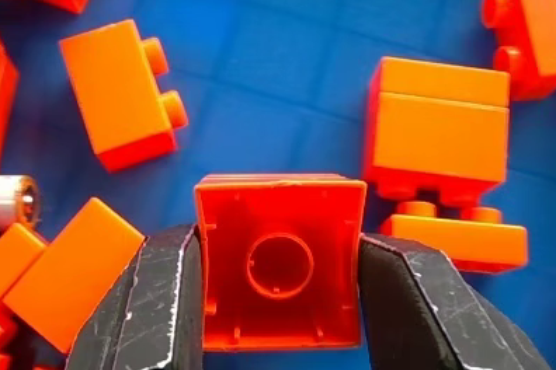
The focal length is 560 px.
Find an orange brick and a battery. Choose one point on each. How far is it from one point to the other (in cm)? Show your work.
Orange brick: at (72, 276), depth ≈ 11.6 cm
Battery: at (3, 201), depth ≈ 11.9 cm
Offset in the image plane ≈ 2.3 cm
Depth offset = 11.9 − 11.6 = 0.3 cm
Straight-line distance = √(offset in the image plane² + depth offset²) = √(2.3² + 0.3²) = 2.3 cm
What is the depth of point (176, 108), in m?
0.127
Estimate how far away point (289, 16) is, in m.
0.146
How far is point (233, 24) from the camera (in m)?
0.145
